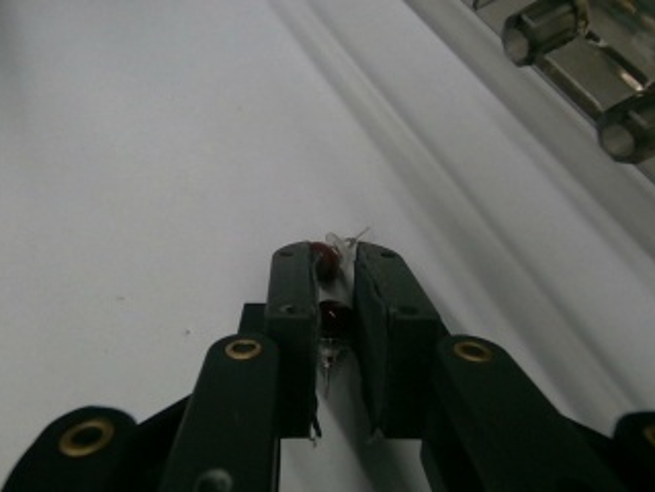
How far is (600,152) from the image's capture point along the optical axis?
129mm

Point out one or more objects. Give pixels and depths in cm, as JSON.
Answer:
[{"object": "small red bead", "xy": [326, 259], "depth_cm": 9.6}]

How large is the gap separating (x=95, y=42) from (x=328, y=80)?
95 mm

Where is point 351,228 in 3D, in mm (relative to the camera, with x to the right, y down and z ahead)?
(6, -5, 124)

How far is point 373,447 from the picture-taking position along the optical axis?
0.332 feet

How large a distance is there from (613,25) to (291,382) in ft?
0.260

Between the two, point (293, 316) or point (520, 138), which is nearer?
point (293, 316)

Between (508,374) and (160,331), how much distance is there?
87 mm

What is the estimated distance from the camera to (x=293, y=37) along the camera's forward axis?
156mm

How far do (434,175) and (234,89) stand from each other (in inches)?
2.86

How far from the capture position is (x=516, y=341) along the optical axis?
11.0 cm

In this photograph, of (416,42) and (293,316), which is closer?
(293,316)

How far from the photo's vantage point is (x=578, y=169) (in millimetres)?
127

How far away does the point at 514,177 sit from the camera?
128 millimetres

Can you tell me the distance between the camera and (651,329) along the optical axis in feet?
0.358

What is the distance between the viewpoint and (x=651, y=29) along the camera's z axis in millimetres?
73

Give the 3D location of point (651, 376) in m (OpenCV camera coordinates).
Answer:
(0.072, 0.029, 0.105)

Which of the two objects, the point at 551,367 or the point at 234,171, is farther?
the point at 234,171
